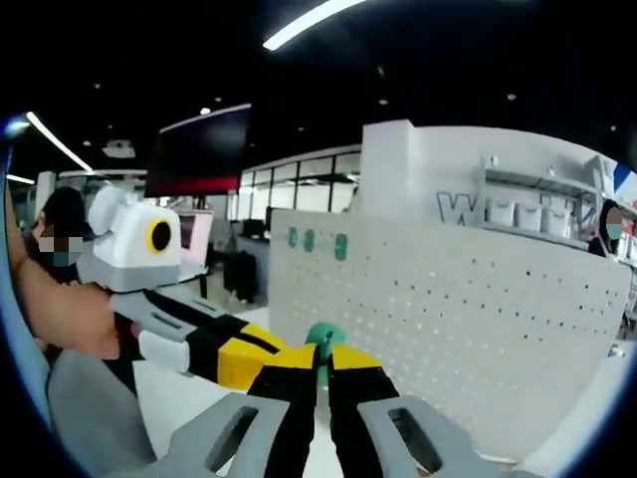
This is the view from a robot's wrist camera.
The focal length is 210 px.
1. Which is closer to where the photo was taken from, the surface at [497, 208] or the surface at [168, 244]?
the surface at [168, 244]
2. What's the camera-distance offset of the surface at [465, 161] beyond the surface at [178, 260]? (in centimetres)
about 190.9 cm
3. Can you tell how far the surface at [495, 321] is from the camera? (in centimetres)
about 18.2 cm
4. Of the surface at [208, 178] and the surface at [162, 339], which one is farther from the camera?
the surface at [208, 178]
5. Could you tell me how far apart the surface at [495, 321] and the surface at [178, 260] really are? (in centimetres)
about 34.4 cm
